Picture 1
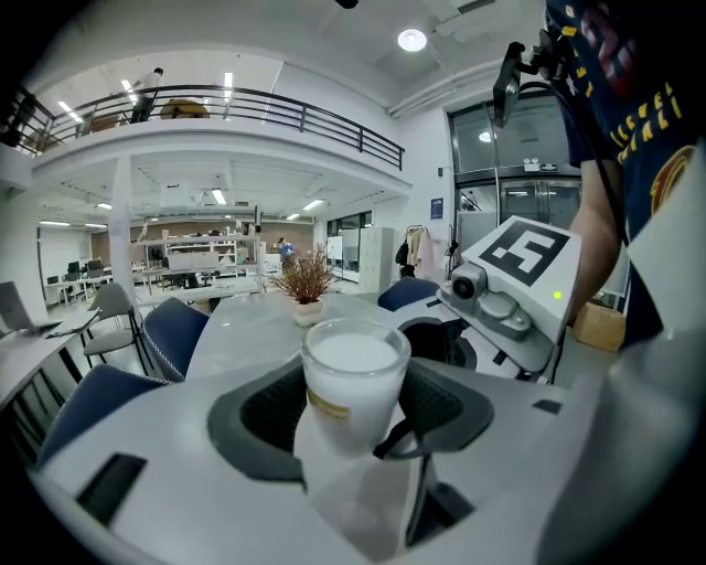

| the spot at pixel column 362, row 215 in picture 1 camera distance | 5.29 meters. |
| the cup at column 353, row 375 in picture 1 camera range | 0.06 meters. |
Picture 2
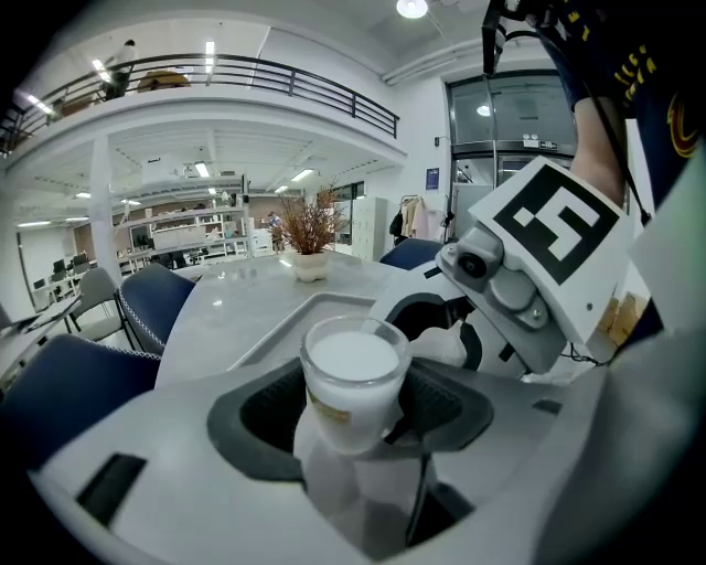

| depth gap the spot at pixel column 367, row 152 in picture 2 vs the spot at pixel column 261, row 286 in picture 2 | 2.43 meters. |
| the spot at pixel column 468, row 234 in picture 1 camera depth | 3.07 meters. |
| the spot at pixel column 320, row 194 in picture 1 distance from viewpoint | 4.38 meters. |
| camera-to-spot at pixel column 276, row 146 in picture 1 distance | 1.94 meters. |
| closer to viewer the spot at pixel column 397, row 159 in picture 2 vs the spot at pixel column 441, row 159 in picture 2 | The spot at pixel column 441, row 159 in picture 2. |
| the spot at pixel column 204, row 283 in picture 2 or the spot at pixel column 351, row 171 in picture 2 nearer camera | The spot at pixel column 204, row 283 in picture 2. |
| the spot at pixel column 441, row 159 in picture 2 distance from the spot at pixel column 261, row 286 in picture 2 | 3.90 meters. |
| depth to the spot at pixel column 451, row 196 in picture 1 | 2.98 meters. |
